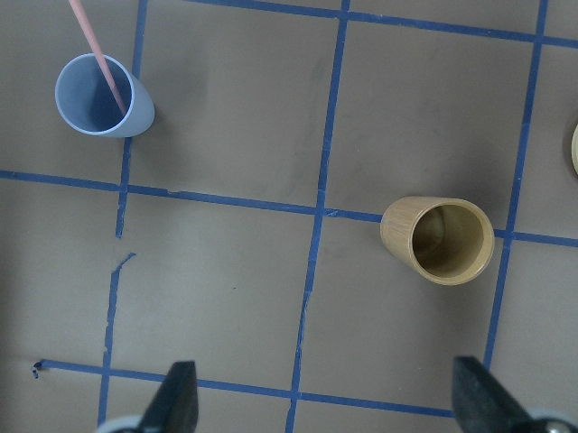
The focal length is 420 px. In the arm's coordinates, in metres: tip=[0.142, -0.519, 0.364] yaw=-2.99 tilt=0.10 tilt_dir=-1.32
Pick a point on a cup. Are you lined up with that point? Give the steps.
Cup: pixel (102, 95)
Spot straight below the gripper: (305, 259)
Gap right in the image ≈ -0.228 m
Gap up in the image ≈ 0.200 m
Image right, in the arm's axes = (cos(yaw), sin(yaw)) = (cos(-2.99), sin(-2.99)) = (-0.989, -0.151)
Image up, in the arm's axes = (-sin(yaw), cos(yaw)) = (0.151, -0.989)
Move = gap right · image right + gap up · image up = -0.228 · (-0.989, -0.151) + 0.200 · (0.151, -0.989) = (0.256, -0.163) m
New position = tip + move = (0.142, -0.519) + (0.256, -0.163) = (0.398, -0.682) m
Length of the move = √(0.256² + (-0.163)²) = 0.303 m
Lined up (within 0.02 m)? 0.303 ≥ 0.02, so no
